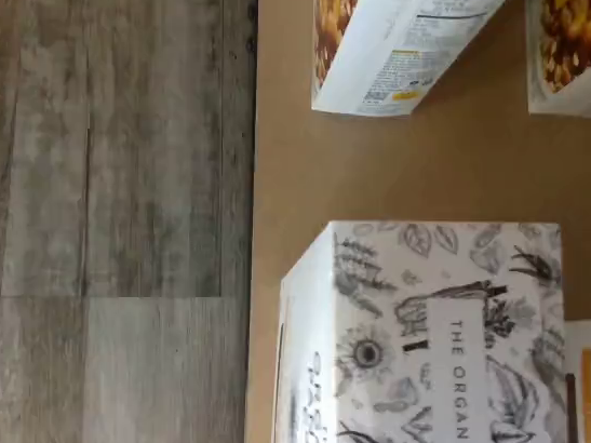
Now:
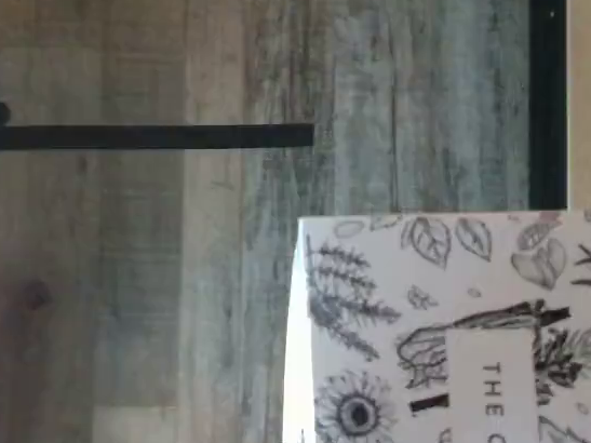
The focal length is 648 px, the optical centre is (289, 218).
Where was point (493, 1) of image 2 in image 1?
[211, 37]
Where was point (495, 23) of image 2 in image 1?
[213, 61]
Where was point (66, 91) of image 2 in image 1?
out of view
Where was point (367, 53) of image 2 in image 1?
[59, 89]
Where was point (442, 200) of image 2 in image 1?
[142, 263]
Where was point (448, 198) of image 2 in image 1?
[151, 261]
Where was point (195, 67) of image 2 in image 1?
out of view
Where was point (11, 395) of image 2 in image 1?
out of view
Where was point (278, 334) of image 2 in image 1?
out of view
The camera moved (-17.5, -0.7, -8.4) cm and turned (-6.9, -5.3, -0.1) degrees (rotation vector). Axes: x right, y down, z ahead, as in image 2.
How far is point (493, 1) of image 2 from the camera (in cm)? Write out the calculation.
In image 1: (211, 37)
Lens distortion: small
Corrected for the turn = (211, 37) rotated by (6.9, 5.3, 0.1) degrees = (270, -49)
Parallax in x = 270 - 493 = -223 px
Pixels from centre = 270 - 289 = -19 px
Depth = (focal length * move right - pixels from centre * move ahead) / parallax = (648 * (-17.5) - (-19) * (-8.4)) / (-223) = (-11340 - 159.6) / (-223) = -11499.6 / (-223) = 51.6 cm
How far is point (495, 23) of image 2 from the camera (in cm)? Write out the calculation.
In image 1: (213, 61)
Lens distortion: small
Corrected for the turn = (213, 61) rotated by (6.9, 5.3, 0.1) degrees = (272, -23)
Parallax in x = 272 - 495 = -223 px
Pixels from centre = 272 - 289 = -17 px
Depth = (focal length * move right - pixels from centre * move ahead) / parallax = (648 * (-17.5) - (-17) * (-8.4)) / (-223) = (-11340 - 142.8) / (-223) = -11482.8 / (-223) = 51.5 cm
